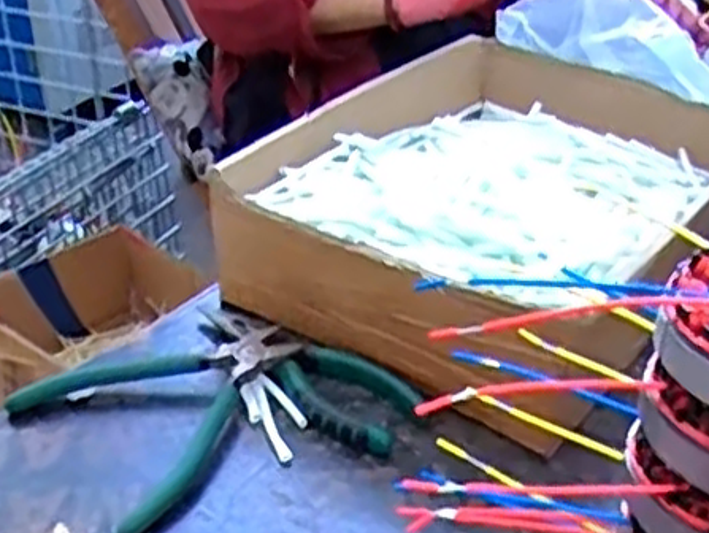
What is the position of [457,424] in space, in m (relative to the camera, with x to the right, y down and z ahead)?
(0.055, 0.084, 0.520)

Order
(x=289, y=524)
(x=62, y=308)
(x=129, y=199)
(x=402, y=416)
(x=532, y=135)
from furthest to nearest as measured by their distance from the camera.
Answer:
(x=129, y=199) → (x=62, y=308) → (x=532, y=135) → (x=402, y=416) → (x=289, y=524)

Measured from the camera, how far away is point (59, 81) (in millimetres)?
1462

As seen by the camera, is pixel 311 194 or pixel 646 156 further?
pixel 646 156

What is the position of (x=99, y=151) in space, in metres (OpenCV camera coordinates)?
(-0.333, -0.150, 1.292)

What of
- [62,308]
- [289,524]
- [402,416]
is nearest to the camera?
[289,524]

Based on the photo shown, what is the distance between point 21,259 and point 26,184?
9.5 centimetres

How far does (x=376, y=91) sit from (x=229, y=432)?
28.1 cm

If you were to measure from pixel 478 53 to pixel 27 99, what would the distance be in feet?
3.05

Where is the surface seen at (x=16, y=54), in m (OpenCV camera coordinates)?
(-0.482, -0.302, 1.421)

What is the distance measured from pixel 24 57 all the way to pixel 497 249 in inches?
43.40

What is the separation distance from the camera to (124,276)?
1254 mm

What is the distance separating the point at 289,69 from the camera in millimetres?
1009

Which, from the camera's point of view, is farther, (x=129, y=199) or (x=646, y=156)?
(x=129, y=199)

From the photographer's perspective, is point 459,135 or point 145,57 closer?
point 459,135

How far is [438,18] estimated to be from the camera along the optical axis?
968mm

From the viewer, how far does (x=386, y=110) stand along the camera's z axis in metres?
0.70

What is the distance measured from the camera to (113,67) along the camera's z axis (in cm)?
136.8

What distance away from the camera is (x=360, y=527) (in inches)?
18.19

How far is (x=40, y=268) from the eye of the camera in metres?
1.15

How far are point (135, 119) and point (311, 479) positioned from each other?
937 mm

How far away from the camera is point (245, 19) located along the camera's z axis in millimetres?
1043

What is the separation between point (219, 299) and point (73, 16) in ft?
3.08
